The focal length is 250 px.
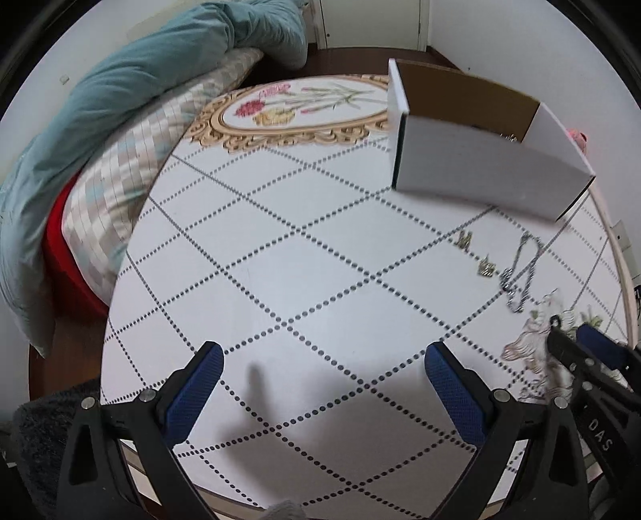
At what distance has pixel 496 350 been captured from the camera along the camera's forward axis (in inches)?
4.94

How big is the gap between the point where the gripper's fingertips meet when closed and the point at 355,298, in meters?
0.04

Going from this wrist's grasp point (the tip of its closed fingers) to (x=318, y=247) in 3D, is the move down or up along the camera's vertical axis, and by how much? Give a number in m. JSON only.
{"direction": "up", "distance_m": 0.051}

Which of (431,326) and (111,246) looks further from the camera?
(111,246)

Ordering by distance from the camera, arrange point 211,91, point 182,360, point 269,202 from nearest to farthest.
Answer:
point 182,360
point 269,202
point 211,91

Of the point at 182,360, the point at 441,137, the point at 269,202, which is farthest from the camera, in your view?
the point at 269,202

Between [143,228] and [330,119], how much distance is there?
0.23m

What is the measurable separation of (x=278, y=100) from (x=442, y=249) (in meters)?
0.27

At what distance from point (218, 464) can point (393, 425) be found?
0.12 m

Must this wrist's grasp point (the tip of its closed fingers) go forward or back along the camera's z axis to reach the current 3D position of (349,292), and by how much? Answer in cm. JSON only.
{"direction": "forward", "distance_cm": 2.3}

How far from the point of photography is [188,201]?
8.01 inches

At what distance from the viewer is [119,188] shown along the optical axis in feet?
0.74

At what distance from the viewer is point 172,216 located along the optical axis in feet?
0.65

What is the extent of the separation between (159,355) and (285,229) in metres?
0.14

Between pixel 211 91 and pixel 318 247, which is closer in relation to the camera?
pixel 318 247

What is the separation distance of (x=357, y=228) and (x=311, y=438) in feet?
0.46

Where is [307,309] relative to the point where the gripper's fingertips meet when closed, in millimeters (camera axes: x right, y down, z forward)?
(-9, -11, 21)

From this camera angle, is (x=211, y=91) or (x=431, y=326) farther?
(x=211, y=91)

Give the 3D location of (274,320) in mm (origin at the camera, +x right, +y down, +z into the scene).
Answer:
(-30, 30, 151)

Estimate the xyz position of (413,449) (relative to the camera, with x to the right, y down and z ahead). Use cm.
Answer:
(5.4, 10.4, 11.0)

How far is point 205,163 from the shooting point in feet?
0.74

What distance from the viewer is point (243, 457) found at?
0.382ft

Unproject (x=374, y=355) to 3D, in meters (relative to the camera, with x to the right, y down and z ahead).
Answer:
(0.030, 0.049, 0.136)

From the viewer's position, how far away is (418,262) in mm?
156

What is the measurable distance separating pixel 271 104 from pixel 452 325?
316 mm

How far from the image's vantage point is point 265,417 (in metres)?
0.13

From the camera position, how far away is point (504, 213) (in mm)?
163
